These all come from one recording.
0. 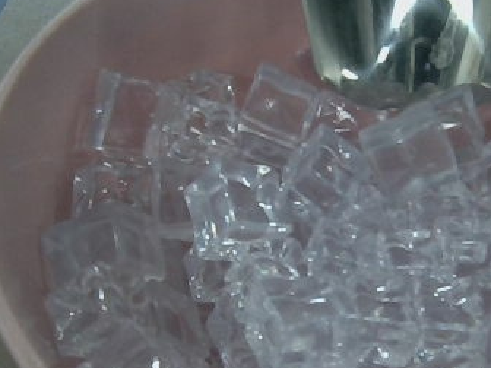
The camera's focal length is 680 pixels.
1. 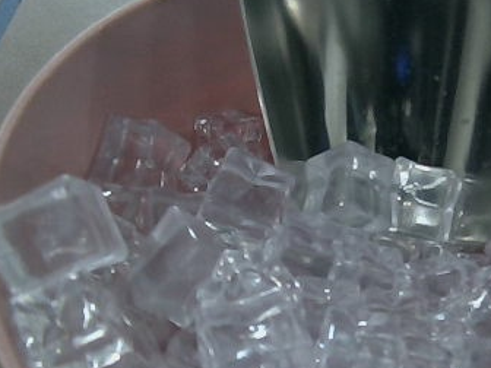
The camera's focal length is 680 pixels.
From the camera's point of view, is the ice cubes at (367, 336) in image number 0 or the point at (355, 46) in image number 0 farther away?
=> The point at (355, 46) in image number 0.
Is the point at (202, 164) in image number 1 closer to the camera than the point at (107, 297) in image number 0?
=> No.
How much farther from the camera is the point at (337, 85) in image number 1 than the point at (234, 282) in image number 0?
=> 2.9 cm.
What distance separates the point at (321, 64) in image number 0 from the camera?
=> About 22.7 cm.
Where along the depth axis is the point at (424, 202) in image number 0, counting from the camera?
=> About 20.6 cm.
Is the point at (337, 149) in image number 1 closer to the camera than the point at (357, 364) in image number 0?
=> No.
